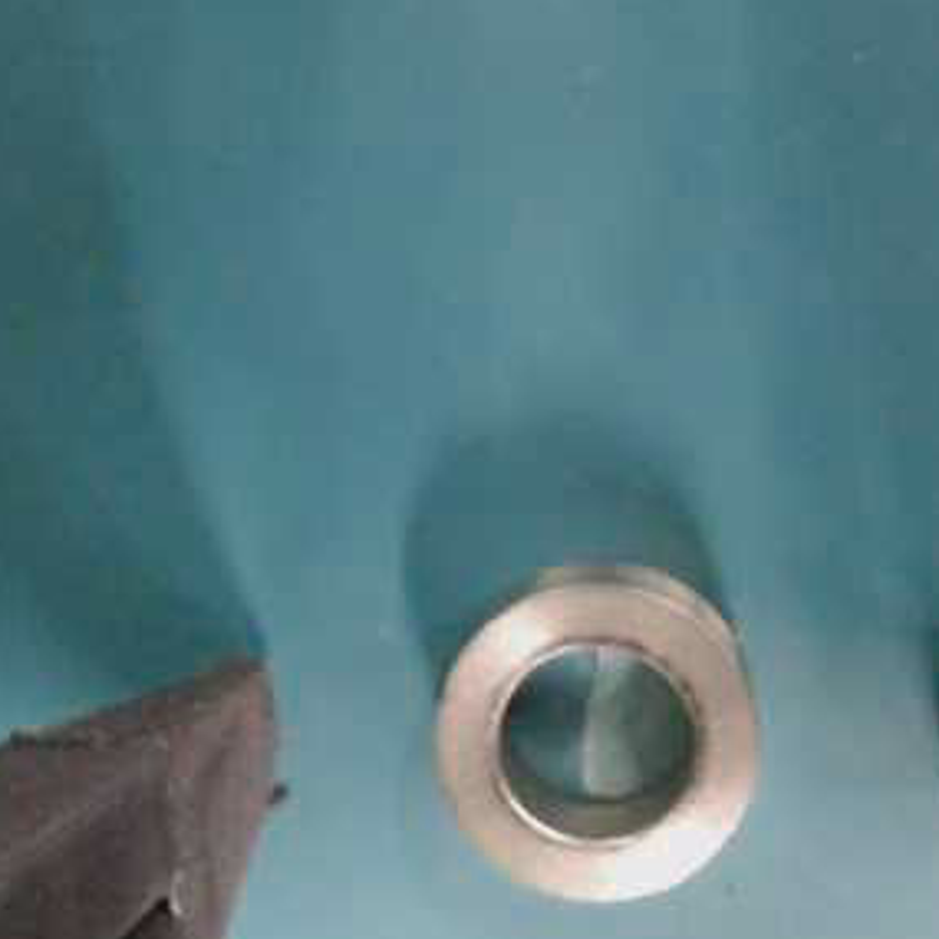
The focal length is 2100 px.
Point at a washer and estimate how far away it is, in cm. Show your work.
Pixel: (594, 851)
Opposite edges: (596, 568), (596, 901)
Size in pixels = 901 - 568 = 333 px
Physical size ~ 2.3 cm
Distance from the camera = focal length * physical size / size in pixels = 2100 * 2.3 / 333 = 14.5 cm
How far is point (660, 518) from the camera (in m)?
0.149
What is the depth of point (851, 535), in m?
0.150
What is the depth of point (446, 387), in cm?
14.7
